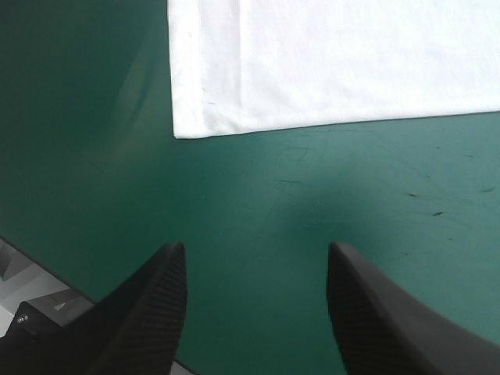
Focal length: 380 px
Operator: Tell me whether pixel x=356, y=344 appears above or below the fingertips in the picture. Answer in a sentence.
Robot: Pixel x=356, y=344 appears below the fingertips in the picture.
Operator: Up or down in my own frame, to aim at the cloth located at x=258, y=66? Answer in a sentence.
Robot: From the wrist cam's viewpoint, getting the tool on the cloth means going up.
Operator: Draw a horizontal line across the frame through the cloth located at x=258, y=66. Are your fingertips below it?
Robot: Yes.
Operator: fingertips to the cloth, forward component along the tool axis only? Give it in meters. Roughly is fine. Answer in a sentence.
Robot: Depth-wise, along the approach, the cloth lies in front of the fingers by 0.18 m.
